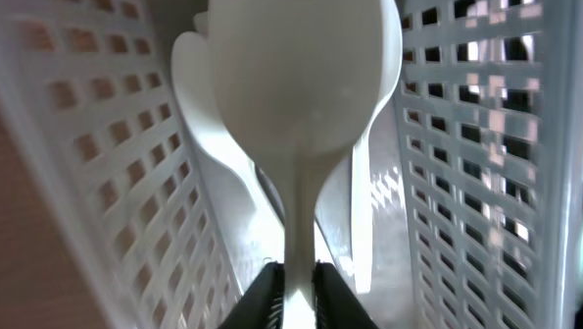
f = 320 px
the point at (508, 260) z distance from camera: 106 mm.
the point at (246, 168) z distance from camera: 163 mm.
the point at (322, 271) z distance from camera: 83 mm.
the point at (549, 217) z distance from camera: 87 mm.
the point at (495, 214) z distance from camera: 108 mm.
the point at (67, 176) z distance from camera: 75 mm.
